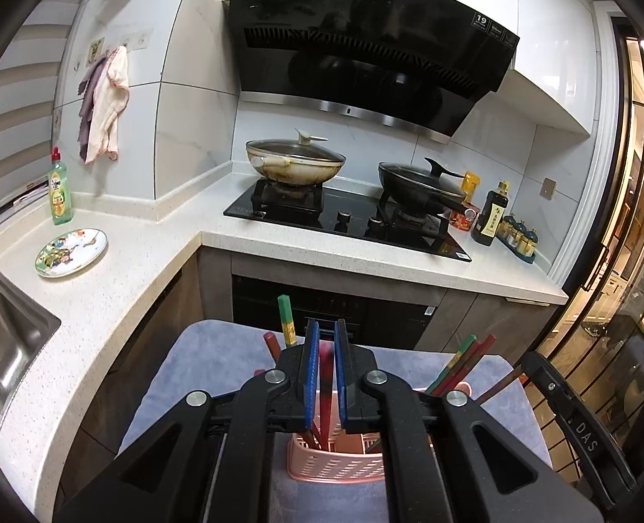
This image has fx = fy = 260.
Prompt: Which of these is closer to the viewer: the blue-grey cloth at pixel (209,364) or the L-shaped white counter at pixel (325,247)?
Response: the blue-grey cloth

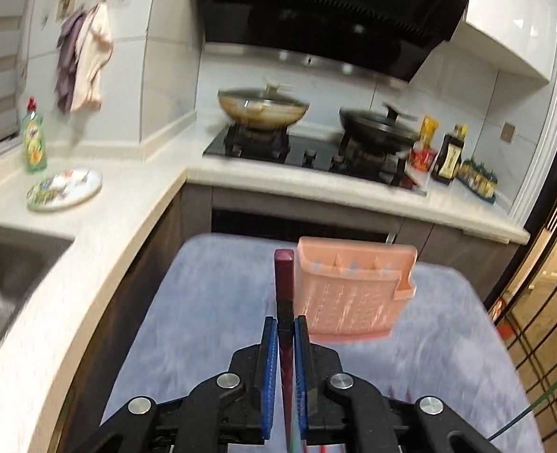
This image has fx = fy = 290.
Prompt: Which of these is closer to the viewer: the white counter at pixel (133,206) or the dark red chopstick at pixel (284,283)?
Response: the dark red chopstick

